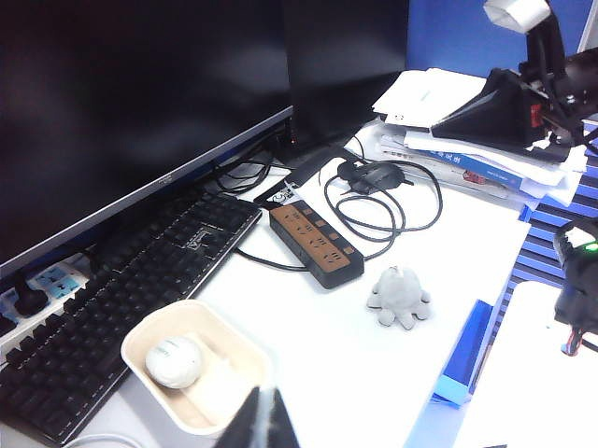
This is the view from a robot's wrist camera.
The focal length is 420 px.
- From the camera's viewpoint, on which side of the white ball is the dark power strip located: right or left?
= right
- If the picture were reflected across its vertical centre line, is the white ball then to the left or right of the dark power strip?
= right
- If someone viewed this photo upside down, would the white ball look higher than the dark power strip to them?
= yes
